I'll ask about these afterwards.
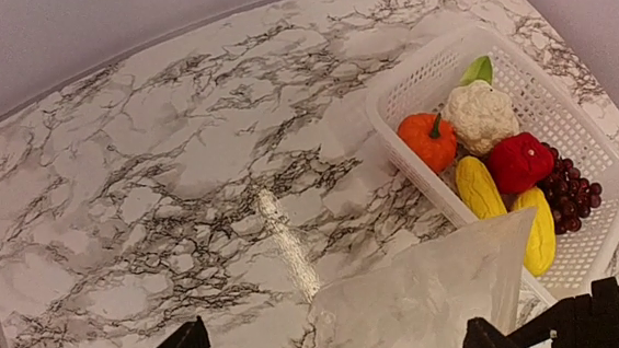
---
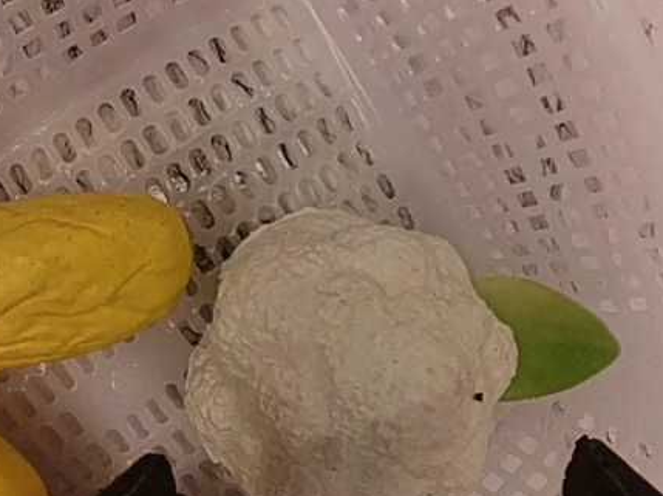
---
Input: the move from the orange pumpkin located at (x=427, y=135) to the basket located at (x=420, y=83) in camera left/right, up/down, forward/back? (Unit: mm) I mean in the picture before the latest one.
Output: left by 1 millimetre, up by 69 millimetres, forward by 32 millimetres
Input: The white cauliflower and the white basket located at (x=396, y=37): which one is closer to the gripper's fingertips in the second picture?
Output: the white cauliflower
